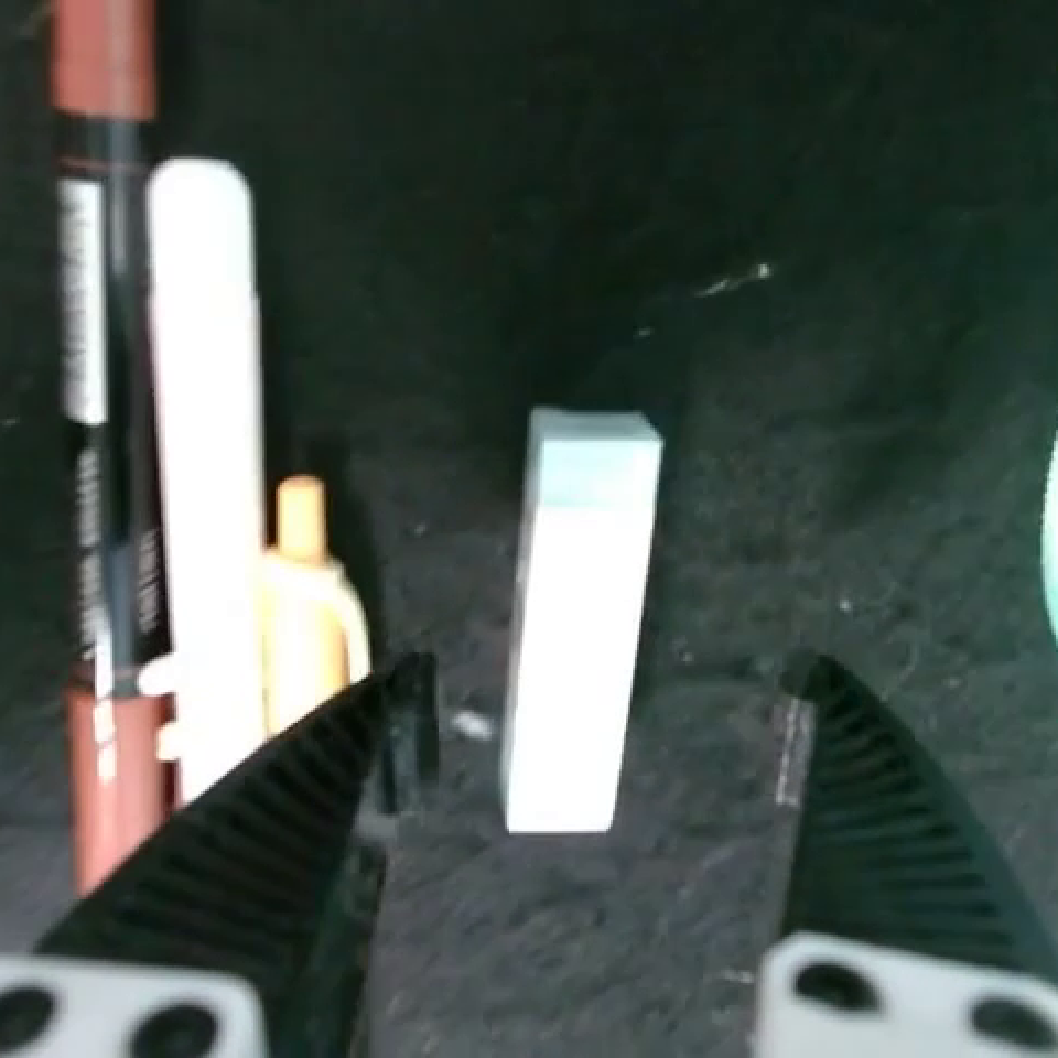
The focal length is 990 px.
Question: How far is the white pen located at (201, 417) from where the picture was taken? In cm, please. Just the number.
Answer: 13.4

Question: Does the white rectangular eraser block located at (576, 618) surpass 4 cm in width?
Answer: No.

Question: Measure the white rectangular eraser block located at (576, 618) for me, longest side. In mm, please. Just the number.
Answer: 67

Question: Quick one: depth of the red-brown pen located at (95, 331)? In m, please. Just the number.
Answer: 0.130

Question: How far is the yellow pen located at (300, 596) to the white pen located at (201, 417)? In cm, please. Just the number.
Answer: 2.9

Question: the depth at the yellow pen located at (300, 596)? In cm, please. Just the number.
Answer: 14.6

